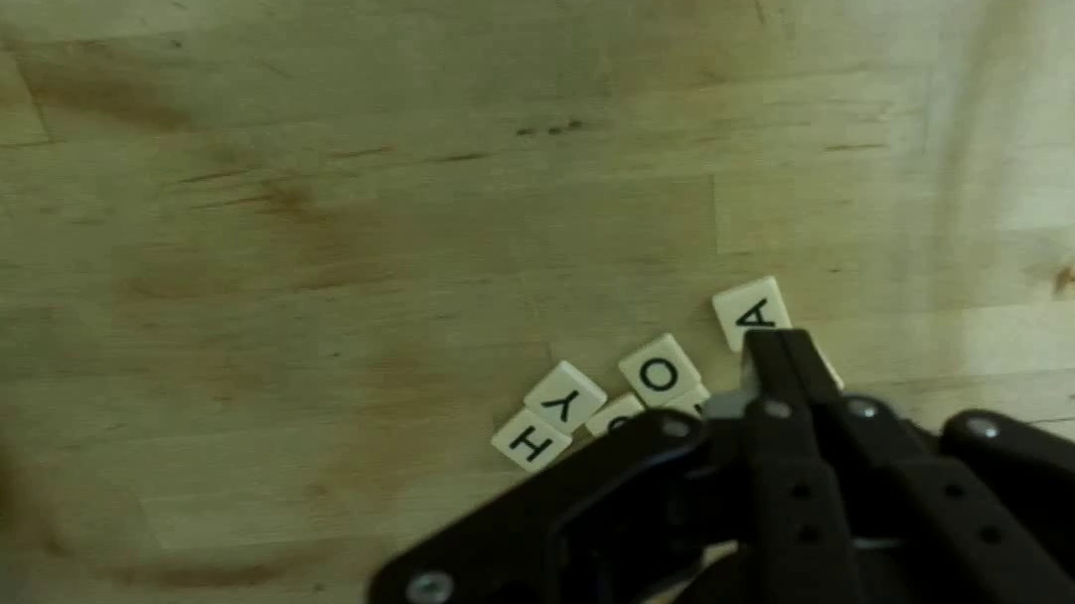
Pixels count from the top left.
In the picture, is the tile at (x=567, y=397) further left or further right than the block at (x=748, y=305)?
left
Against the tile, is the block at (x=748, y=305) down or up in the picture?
up
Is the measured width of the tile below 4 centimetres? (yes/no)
yes
